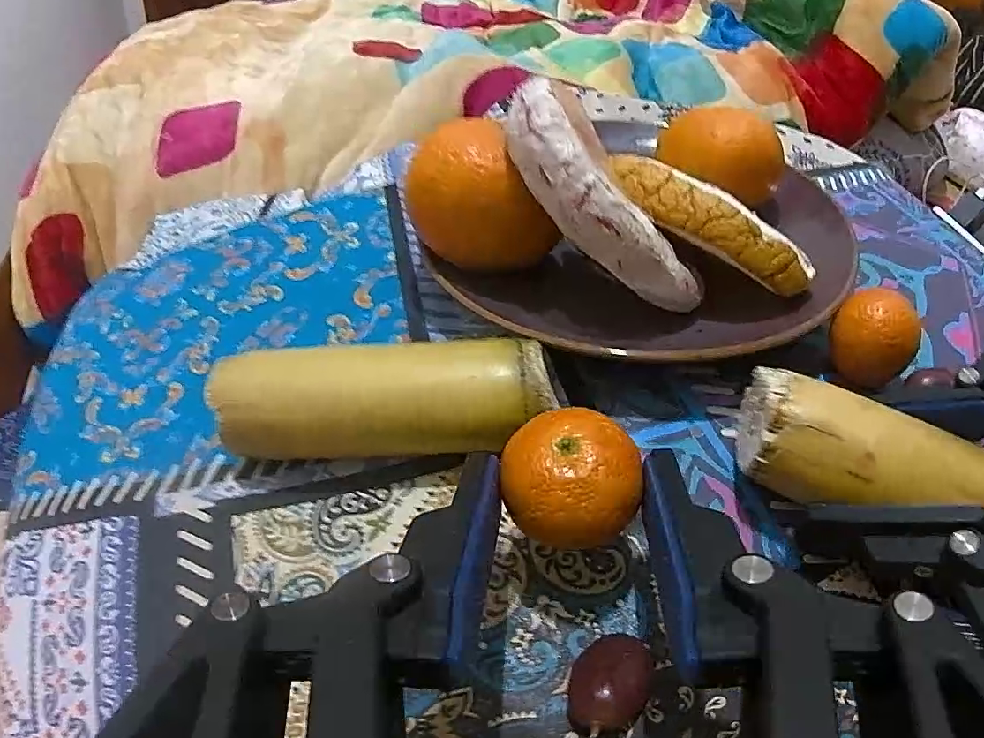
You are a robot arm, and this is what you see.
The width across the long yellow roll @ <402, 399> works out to 1.3 in.
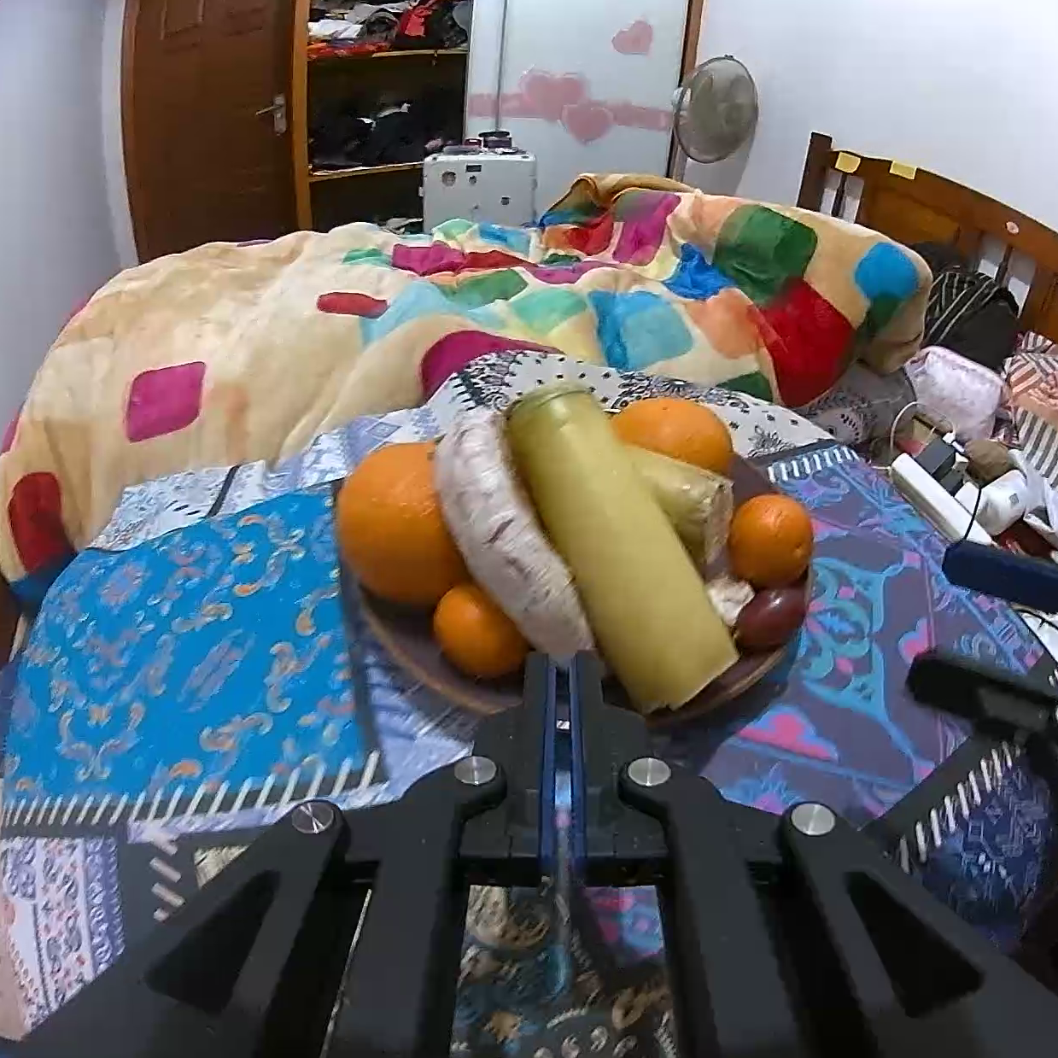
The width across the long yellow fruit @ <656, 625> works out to 1.3 in.
